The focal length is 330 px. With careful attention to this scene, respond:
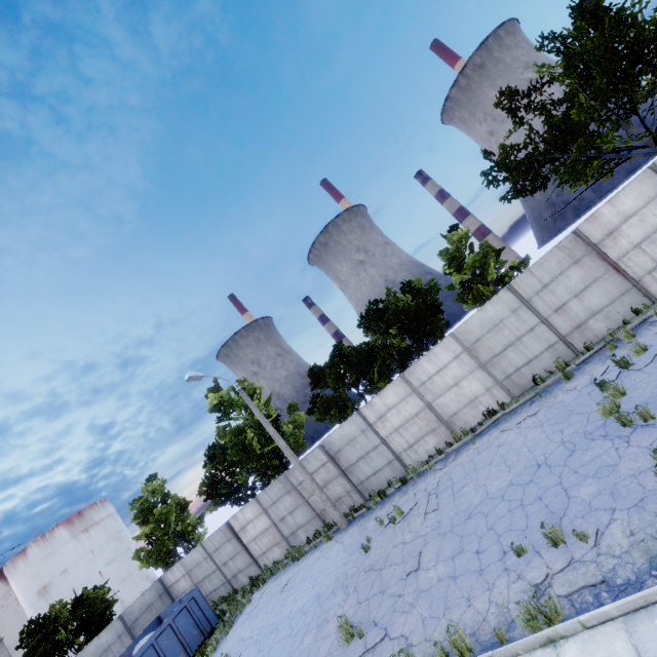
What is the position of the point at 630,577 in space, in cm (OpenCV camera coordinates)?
(445, 366, 484)

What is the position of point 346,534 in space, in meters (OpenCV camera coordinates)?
(0.82, 9.38, 14.98)

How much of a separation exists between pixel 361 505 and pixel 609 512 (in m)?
11.7

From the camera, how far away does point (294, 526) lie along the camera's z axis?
60.3 ft

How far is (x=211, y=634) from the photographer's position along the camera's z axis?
1705cm

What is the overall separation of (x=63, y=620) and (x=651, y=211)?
40.7 m

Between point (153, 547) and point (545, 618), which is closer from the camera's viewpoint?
point (545, 618)

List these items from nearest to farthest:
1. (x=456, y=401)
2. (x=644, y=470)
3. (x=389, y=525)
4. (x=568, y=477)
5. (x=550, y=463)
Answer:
(x=644, y=470)
(x=568, y=477)
(x=550, y=463)
(x=389, y=525)
(x=456, y=401)

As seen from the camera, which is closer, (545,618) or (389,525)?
(545,618)

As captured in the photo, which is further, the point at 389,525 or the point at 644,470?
the point at 389,525

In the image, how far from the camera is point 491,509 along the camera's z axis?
340 inches

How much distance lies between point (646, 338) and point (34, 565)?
2561 inches

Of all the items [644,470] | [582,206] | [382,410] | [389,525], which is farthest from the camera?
[582,206]

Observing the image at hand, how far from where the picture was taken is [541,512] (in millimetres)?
7227

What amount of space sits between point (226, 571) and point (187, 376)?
13950mm

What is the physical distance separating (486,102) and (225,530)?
3911 inches

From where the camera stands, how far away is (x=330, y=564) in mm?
13500

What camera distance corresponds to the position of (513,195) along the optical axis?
19047 mm

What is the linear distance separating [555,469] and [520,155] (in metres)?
92.3

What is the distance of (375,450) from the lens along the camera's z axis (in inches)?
634

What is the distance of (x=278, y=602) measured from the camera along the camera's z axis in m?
14.2

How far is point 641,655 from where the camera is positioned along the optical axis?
4027 mm

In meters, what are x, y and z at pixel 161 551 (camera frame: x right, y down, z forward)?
(-12.57, 16.82, 24.75)
